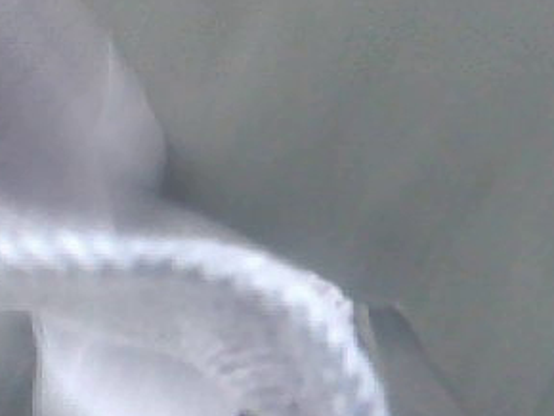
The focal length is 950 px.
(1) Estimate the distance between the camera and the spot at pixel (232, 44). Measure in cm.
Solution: approximately 61.9 cm
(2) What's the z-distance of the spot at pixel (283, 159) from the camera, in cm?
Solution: approximately 59.5 cm
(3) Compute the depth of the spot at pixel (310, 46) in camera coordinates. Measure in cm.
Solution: approximately 62.4 cm
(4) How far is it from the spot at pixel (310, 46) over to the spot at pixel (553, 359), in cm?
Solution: approximately 24.9 cm
